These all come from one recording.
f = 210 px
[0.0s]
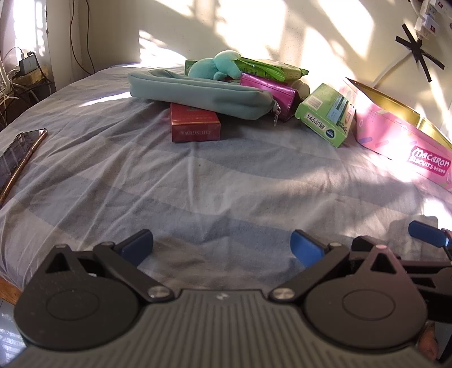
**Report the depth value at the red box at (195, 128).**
23 cm

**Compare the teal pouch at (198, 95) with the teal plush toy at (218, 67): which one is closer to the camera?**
the teal pouch

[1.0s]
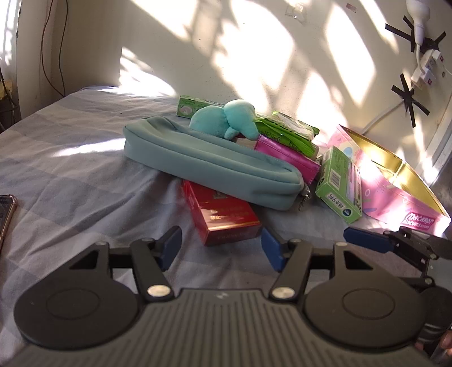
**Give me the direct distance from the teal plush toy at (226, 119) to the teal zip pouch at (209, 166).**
13 cm

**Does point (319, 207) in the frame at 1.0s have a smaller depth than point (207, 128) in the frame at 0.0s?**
no

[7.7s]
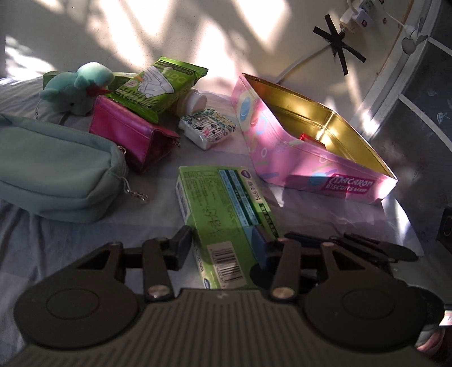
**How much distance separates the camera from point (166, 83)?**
26 cm

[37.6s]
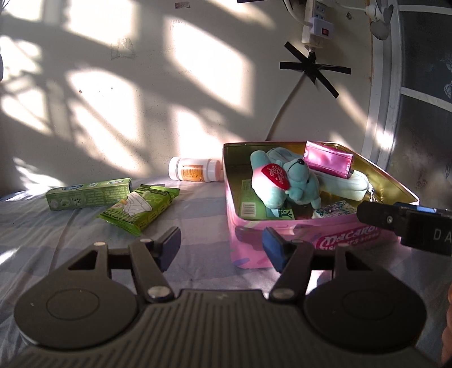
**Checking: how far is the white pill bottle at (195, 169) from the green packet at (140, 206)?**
15 cm

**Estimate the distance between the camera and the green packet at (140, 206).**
32 cm

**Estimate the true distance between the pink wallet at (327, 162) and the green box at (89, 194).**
46 cm

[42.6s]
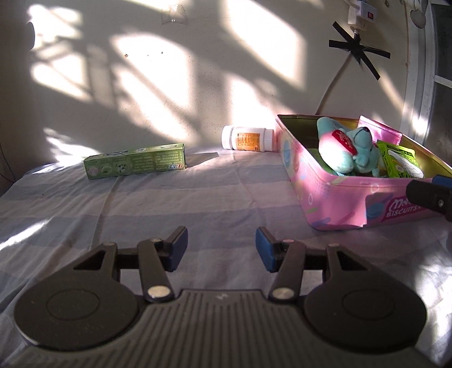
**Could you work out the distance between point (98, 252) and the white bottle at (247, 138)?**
37 cm

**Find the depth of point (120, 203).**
28 cm

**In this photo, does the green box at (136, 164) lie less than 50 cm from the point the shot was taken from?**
yes

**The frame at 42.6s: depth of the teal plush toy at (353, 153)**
24 cm

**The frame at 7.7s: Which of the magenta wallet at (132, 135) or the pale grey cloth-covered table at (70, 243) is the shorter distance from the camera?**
the pale grey cloth-covered table

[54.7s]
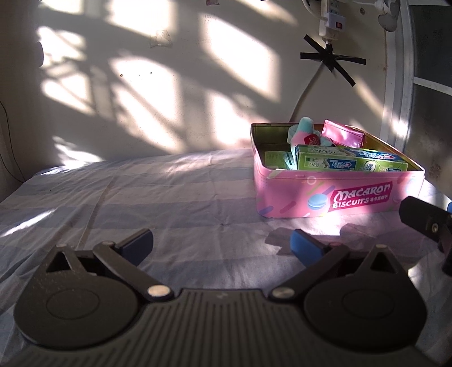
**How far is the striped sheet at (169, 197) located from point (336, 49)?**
57 cm

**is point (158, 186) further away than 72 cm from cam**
no

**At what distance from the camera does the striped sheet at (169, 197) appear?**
34 cm

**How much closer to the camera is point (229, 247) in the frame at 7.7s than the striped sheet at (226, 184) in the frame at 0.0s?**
5 cm

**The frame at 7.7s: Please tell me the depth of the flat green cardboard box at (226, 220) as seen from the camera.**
16 cm

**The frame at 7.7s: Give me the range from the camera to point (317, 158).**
24 cm

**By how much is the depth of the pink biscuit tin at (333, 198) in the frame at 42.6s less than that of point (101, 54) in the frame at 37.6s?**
13 cm

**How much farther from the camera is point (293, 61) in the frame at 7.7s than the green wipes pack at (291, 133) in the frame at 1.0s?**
19 cm

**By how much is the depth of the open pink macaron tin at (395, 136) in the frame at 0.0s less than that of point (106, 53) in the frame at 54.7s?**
16 cm

